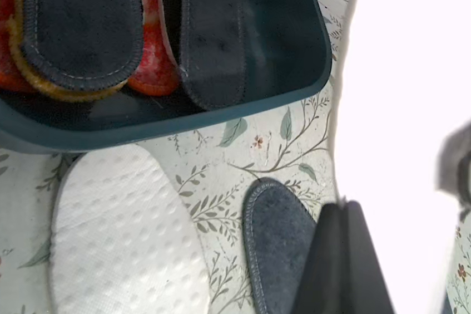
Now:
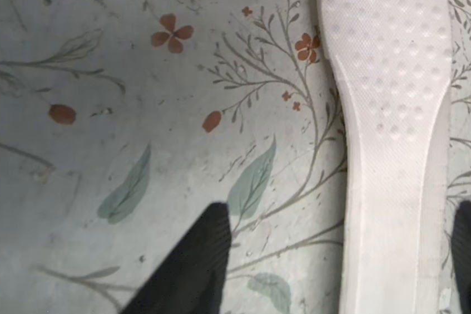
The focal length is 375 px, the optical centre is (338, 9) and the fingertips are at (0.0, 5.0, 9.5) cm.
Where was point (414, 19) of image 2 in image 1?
[165, 259]
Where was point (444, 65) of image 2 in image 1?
[201, 287]
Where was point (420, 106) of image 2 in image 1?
out of view
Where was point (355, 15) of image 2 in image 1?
[101, 293]
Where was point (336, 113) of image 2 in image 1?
out of view
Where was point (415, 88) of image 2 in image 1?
out of view
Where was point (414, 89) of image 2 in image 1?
out of view
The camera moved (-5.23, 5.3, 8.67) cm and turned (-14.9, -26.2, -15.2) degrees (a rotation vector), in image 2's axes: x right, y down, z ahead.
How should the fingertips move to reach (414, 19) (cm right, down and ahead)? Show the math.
Same point in image 1: (165, 259)
Lens distortion: small
Without the rotation = (165, 259) rotated by (14.9, 26.2, 15.2) degrees = (319, 97)
Parallax in x = 319 - 414 = -95 px
Pixels from centre = 319 - 338 = -19 px
Depth = (focal length * move right - pixels from centre * move ahead) / parallax = (375 * (-5.23) - (-19) * 8.67) / (-95) = (-1961.25 - (-164.73)) / (-95) = -1796.52 / (-95) = 18.9 cm
Right of the camera = (x - centre x) * depth / focal length = (414 - 338) * 18.9 / 375 = 3.8 cm
Down from the camera = (y - centre y) * depth / focal length = (19 - 9) * 18.9 / 375 = 0.5 cm
Offset = (right, down, depth) - fingertips = (3.8, 0.5, 18.9) - (0.0, 5.0, 9.5) = (3.8, -4.5, 9.4) cm
Between the fingers? no
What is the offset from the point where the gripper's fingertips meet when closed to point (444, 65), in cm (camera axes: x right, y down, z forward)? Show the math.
Same point in image 1: (201, 287)
Lens distortion: small
Without the rotation = (201, 287) rotated by (14.9, 26.2, 15.2) degrees = (340, 128)
Parallax in x = 340 - 444 = -104 px
Pixels from centre = 340 - 338 = 2 px
Depth = (focal length * move right - pixels from centre * move ahead) / parallax = (375 * (-5.23) - 2 * 8.67) / (-104) = (-1961.25 - 17.34) / (-104) = -1978.59 / (-104) = 19.0 cm
Right of the camera ≈ 5.3 cm
Down from the camera ≈ 2.7 cm
Offset = (right, down, depth) - fingertips = (5.3, 2.7, 19.0) - (0.0, 5.0, 9.5) = (5.3, -2.3, 9.5) cm
Between the fingers? no
